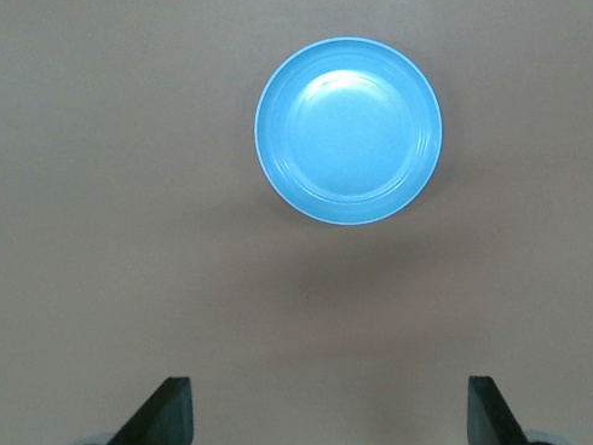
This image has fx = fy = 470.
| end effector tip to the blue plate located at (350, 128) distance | 37.6 cm |
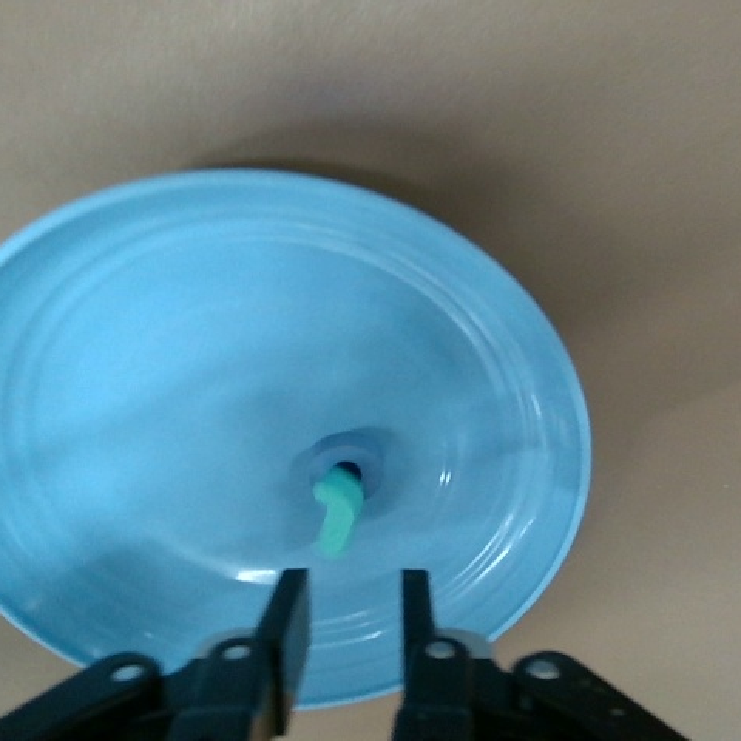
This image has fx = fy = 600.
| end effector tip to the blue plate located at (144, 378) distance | 9.0 cm |
